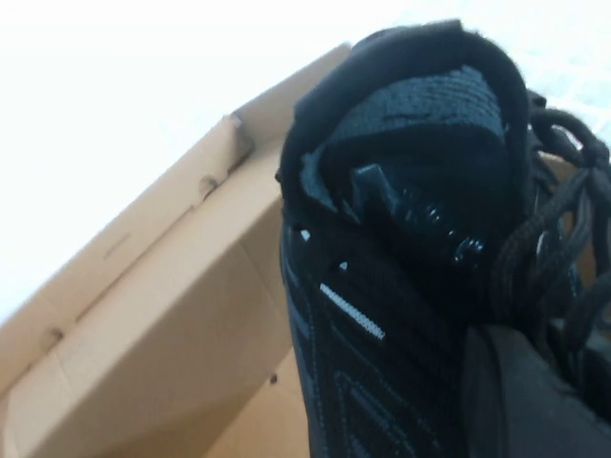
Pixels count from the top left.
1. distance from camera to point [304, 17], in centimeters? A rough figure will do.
60 centimeters
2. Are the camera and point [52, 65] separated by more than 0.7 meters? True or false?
false
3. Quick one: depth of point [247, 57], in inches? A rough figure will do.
22 inches
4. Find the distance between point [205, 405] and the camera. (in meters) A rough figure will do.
0.38 meters
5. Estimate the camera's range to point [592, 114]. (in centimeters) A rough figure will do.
50 centimeters
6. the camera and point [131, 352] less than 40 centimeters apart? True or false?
true
